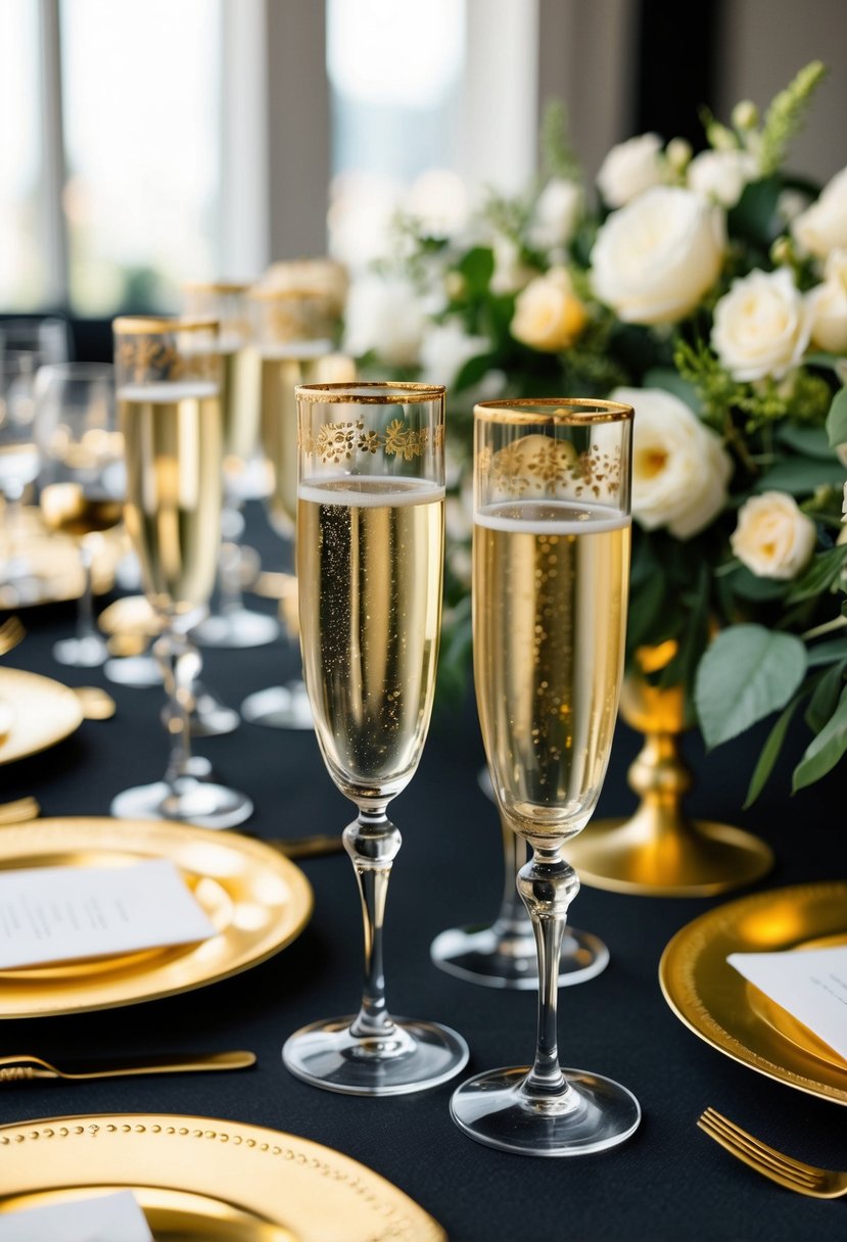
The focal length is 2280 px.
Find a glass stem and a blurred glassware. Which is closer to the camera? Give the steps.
Glass stem: at (548, 930), depth ≈ 74.5 cm
Blurred glassware: at (175, 533), depth ≈ 106.7 cm
Compare the depths: 74.5 < 106.7
Answer: glass stem
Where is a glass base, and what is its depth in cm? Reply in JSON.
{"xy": [545, 1118], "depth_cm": 73.8}
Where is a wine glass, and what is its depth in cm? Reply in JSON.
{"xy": [551, 714], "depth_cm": 72.6}
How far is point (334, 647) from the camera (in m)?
0.76
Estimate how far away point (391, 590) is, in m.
0.76
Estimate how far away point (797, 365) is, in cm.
93.9
